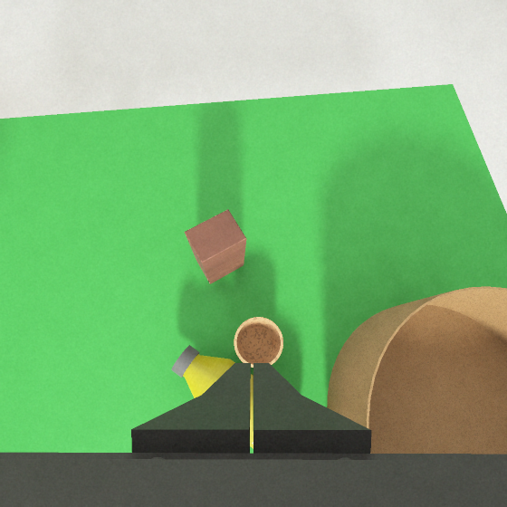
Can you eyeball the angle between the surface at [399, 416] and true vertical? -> About 90 degrees.
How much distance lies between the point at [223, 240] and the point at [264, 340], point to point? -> About 5 inches.
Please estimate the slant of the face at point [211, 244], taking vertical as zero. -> About 90 degrees.
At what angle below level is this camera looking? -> About 73 degrees.
